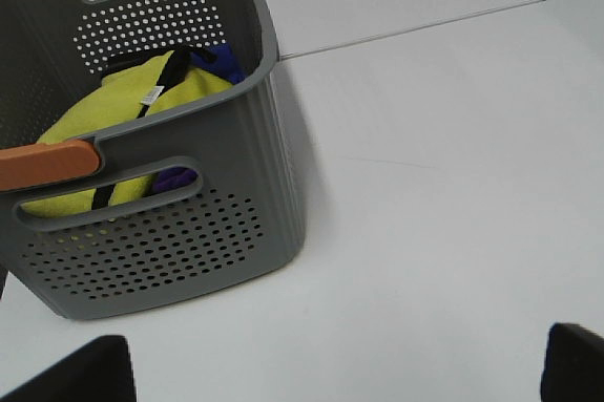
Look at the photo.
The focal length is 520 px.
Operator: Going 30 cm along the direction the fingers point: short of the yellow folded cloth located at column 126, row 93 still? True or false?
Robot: True
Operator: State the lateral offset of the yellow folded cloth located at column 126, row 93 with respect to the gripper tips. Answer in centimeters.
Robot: Left: 18.2 cm
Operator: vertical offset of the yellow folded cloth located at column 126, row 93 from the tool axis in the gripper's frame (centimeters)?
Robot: Up: 1.9 cm
